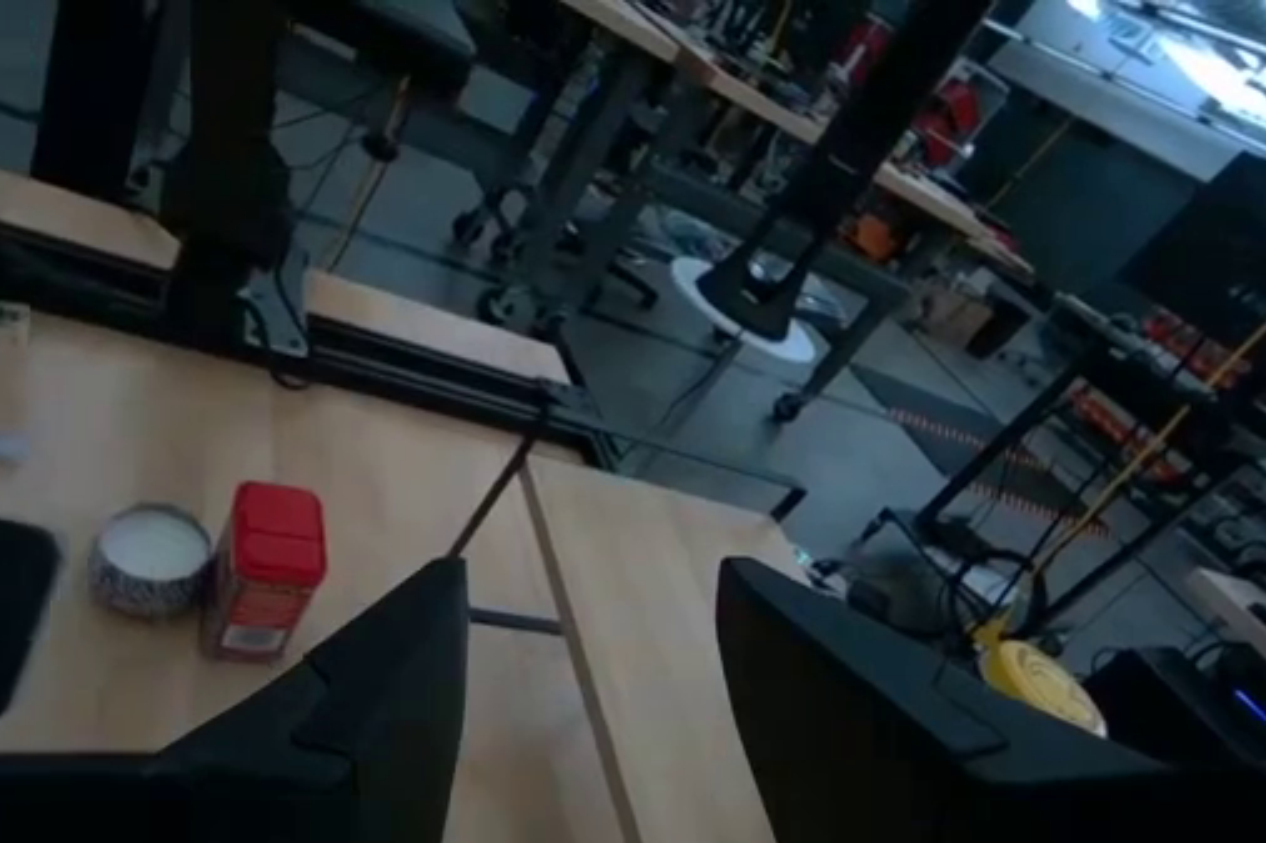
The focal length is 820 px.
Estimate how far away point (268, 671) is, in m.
0.457
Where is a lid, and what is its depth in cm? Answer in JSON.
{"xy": [278, 536], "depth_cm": 42.1}
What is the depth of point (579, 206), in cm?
281.9
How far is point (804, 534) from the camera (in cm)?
256.6
